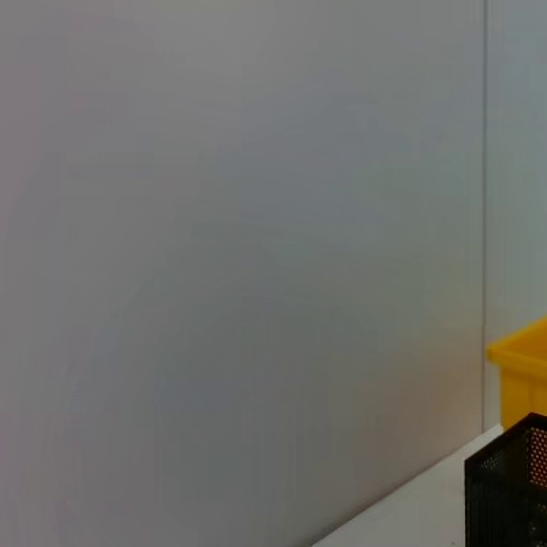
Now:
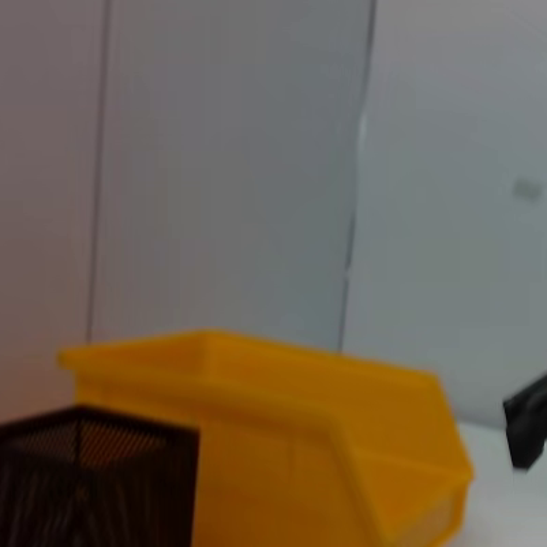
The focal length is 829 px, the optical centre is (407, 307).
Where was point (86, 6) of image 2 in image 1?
[467, 7]
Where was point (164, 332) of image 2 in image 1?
[537, 290]
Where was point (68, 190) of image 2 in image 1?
[463, 186]
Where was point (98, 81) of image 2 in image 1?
[480, 76]
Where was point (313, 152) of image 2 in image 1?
out of view
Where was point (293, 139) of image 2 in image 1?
out of view
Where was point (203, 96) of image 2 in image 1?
out of view
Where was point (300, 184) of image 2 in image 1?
out of view
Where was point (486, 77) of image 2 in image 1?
out of view
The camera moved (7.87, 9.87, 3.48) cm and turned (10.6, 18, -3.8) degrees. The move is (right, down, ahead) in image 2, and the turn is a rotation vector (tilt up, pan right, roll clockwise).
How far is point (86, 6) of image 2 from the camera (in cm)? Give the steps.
In image 1: (467, 7)
Lens distortion: small
With the camera's turn undone = (467, 7) rotated by (-10.6, -18, 3.8) degrees = (220, 163)
Shift in y = 163 - 6 = 157 px
Pixels from centre = 163 - 307 = -144 px
Depth = (focal length * move down - pixels from centre * move ahead) / shift = (829 * 9.87 - (-144) * 3.48) / 157 = (8182.23 - (-501.12)) / 157 = 8683.35 / 157 = 55.3 cm
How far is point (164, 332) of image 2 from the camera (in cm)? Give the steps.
In image 1: (537, 290)
Lens distortion: small
With the camera's turn undone = (537, 290) rotated by (-10.6, -18, 3.8) degrees = (269, 446)
Shift in y = 446 - 332 = 114 px
Pixels from centre = 446 - 307 = 139 px
Depth = (focal length * move down - pixels from centre * move ahead) / shift = (829 * 9.87 - 139 * 3.48) / 114 = (8182.23 - 483.72) / 114 = 7698.51 / 114 = 67.5 cm
